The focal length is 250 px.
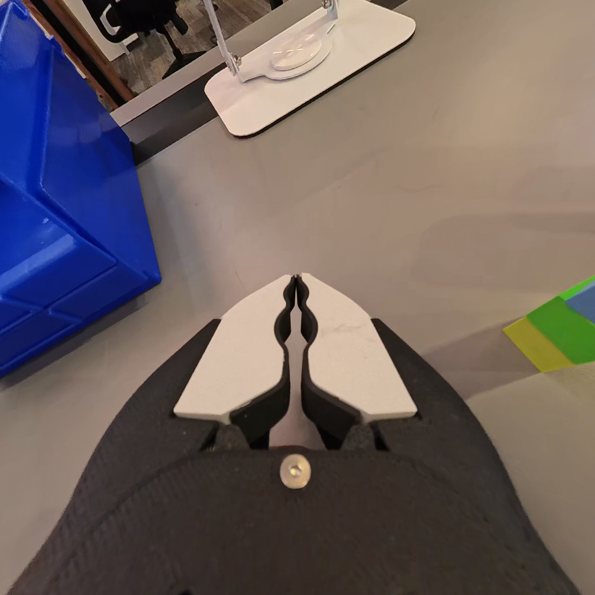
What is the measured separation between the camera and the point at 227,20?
2300mm

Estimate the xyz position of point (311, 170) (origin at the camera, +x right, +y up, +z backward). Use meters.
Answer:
(0.013, 0.115, -0.226)

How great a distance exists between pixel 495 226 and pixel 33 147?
0.938 feet

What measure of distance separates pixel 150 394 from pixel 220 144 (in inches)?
11.61

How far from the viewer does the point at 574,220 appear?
14.8cm

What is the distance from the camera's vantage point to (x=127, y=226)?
0.208 m

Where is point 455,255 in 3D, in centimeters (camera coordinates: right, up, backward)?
(10.1, 2.7, -16.0)

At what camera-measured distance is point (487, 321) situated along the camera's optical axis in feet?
0.462

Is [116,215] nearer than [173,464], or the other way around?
[173,464]

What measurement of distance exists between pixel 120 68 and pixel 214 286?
3770 mm

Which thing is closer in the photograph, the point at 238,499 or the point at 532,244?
the point at 238,499

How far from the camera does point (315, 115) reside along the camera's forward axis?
0.255 metres

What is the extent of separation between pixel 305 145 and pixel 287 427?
9.54 inches

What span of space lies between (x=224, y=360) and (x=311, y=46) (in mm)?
374

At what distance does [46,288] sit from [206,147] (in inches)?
8.48

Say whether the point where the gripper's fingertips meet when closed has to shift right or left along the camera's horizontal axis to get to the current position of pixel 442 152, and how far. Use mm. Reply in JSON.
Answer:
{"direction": "right", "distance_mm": 113}

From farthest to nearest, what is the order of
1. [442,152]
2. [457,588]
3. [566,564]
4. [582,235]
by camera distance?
[442,152]
[582,235]
[566,564]
[457,588]

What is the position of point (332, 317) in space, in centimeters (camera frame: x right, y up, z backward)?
(1.3, -0.8, -9.5)

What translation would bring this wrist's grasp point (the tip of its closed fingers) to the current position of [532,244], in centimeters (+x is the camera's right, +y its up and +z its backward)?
(14.1, 2.1, -0.7)

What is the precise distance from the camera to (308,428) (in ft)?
0.475

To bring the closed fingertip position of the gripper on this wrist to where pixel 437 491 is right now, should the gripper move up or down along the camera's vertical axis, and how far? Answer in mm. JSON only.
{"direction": "down", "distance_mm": 46}

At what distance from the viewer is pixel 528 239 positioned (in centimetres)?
15.2

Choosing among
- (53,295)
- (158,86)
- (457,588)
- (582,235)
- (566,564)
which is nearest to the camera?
(457,588)

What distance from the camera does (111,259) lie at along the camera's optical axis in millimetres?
163

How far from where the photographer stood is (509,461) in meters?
0.116

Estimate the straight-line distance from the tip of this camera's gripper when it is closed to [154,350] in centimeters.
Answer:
13.4

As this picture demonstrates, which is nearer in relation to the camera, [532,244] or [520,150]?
[532,244]
